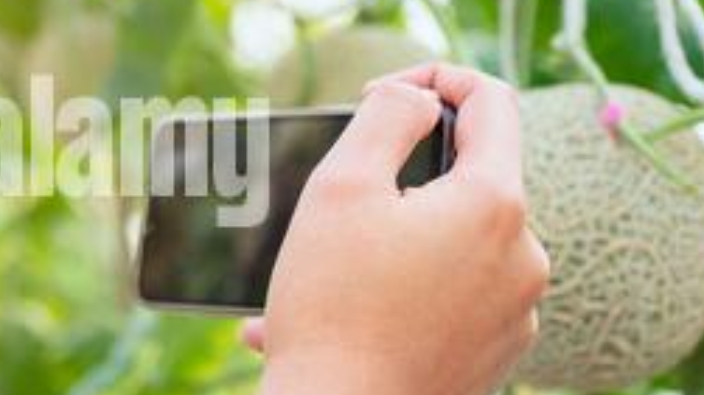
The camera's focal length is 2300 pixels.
- What's the camera depth reading for the cantaloupe melon @ (621, 242) in centimeters?
= 100.4
- Before I go further, how long is the black smartphone in centimeters?
= 15.0
- What is the distance between the camera and the black smartphone in centimeters?
= 99.4
